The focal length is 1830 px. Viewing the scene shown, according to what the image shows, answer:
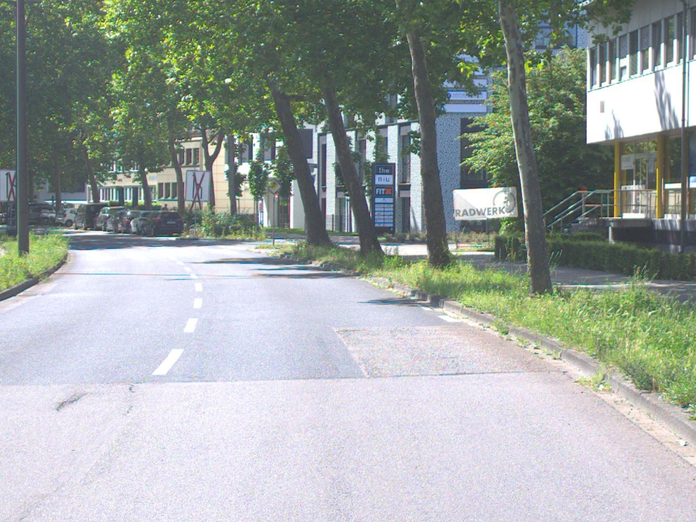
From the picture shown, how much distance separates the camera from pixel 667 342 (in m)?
15.1

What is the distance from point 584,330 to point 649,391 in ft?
16.8

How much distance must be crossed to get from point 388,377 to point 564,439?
14.4ft

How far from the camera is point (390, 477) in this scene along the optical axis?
998 cm

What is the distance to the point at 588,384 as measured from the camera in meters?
14.6

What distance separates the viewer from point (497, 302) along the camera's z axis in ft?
82.6

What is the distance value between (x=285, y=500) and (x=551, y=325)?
10885 mm

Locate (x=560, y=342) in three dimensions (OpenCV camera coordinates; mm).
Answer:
(2088, 789, 17962)

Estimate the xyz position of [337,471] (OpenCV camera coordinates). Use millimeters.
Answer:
(-61, 1173, 10307)

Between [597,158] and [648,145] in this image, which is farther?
[597,158]

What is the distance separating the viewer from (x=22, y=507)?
30.5 feet

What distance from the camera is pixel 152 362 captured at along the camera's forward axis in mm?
17294

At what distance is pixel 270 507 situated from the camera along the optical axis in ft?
29.7

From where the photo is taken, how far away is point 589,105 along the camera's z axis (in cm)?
7271

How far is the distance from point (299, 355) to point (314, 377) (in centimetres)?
255

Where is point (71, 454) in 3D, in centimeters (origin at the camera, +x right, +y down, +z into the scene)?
(-166, 116, 1111)

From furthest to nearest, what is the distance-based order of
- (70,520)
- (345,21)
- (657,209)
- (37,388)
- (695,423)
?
(657,209), (345,21), (37,388), (695,423), (70,520)

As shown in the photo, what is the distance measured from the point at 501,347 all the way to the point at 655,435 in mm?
6964

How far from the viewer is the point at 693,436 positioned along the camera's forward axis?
37.4 ft

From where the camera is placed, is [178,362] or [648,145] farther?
[648,145]

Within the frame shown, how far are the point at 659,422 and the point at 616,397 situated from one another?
1.57m

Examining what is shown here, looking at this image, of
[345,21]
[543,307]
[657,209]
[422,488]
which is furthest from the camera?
[657,209]

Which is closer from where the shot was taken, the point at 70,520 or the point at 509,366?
the point at 70,520
